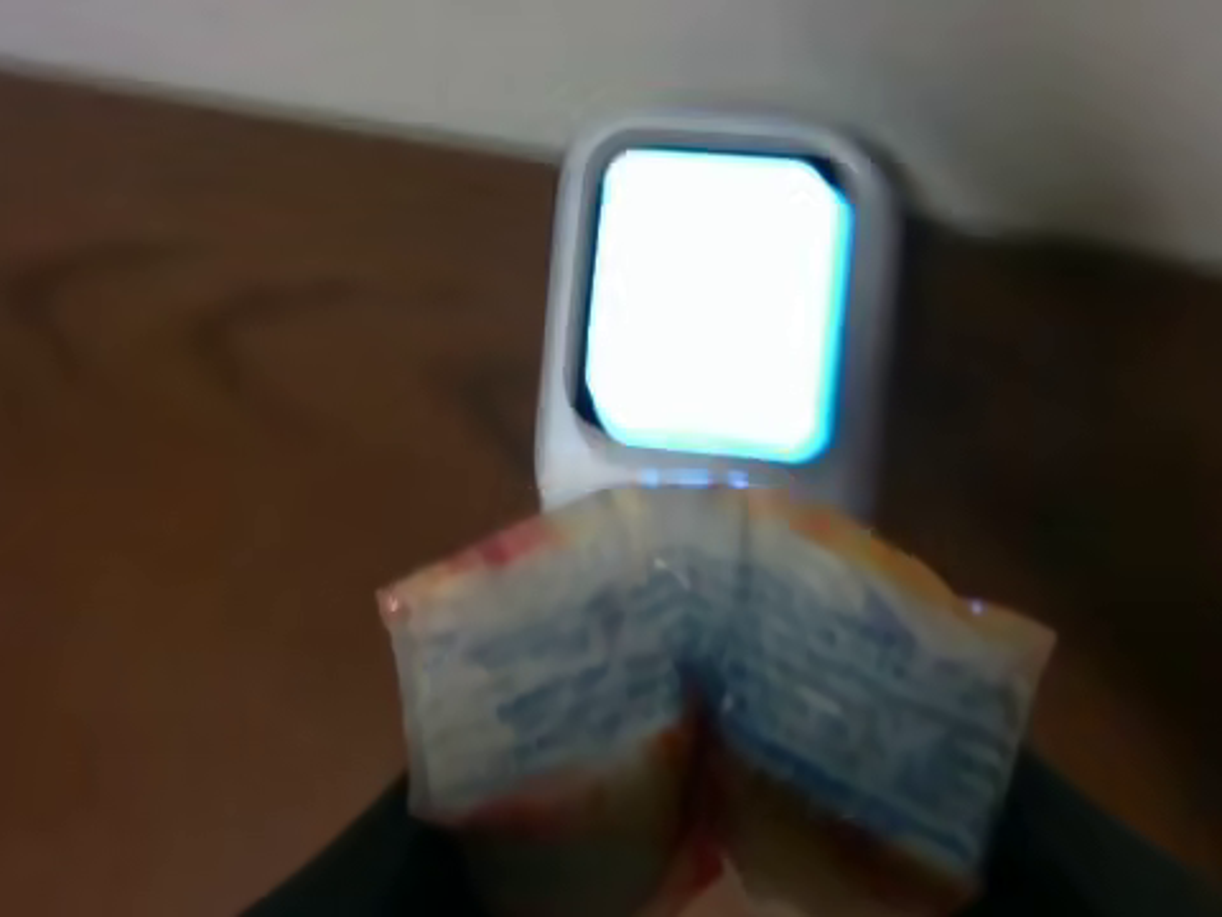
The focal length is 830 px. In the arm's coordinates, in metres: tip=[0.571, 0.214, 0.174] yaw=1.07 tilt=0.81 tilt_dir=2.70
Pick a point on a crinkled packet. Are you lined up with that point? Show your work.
Crinkled packet: pixel (709, 668)
Where the gripper would land if lowered vertically: (698, 758)
Gap right in the picture ≈ 0.003 m
Gap up in the picture ≈ 0.006 m
Picture right, in the arm's axes = (cos(yaw), sin(yaw)) = (cos(1.07), sin(1.07)) = (0.480, 0.877)
Picture up, in the arm's axes = (-sin(yaw), cos(yaw)) = (-0.877, 0.480)
Move = gap right * picture right + gap up * picture up = 0.003 * (0.480, 0.877) + 0.006 * (-0.877, 0.480) = (-0.004, 0.006) m
New position = tip + move = (0.571, 0.214) + (-0.004, 0.006) = (0.567, 0.220) m
Length of the move = sqrt((-0.004)^2 + 0.006^2) = 0.007 m
Lined up (within 0.02 m)? 0.007 < 0.02, so yes
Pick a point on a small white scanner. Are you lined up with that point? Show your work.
Small white scanner: pixel (714, 304)
Where the gripper would land if lowered vertically: (698, 758)
Gap right in the picture ≈ -0.002 m
Gap up in the picture ≈ 0.116 m
Picture right, in the arm's axes = (cos(yaw), sin(yaw)) = (cos(1.07), sin(1.07)) = (0.480, 0.877)
Picture up, in the arm's axes = (-sin(yaw), cos(yaw)) = (-0.877, 0.480)
Move = gap right * picture right + gap up * picture up = -0.002 * (0.480, 0.877) + 0.116 * (-0.877, 0.480) = (-0.103, 0.054) m
New position = tip + move = (0.571, 0.214) + (-0.103, 0.054) = (0.468, 0.268) m
Length of the move = sqrt((-0.103)^2 + 0.054^2) = 0.116 m
Lined up (within 0.02 m)? 0.116 >= 0.02, so no
